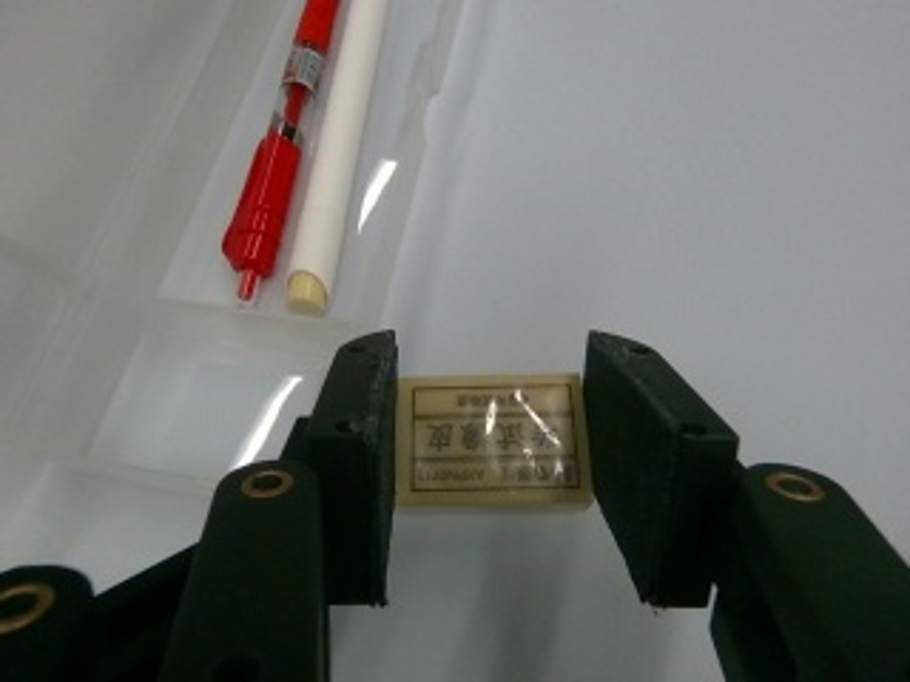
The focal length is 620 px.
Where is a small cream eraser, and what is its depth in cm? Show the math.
Location: (490, 439)
Edge pixels: (490, 375), (494, 506)
Size in pixels = sqrt((494 - 490)**2 + (506 - 375)**2) = 131 px
Physical size ~ 2.1 cm
Distance from the camera = focal length * physical size / size in pixels = 620 * 2.1 / 131 = 9.9 cm
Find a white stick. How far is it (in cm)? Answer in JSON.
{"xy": [336, 157], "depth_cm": 17.8}
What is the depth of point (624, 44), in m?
0.199
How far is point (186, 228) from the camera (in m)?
0.187
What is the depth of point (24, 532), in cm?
15.1
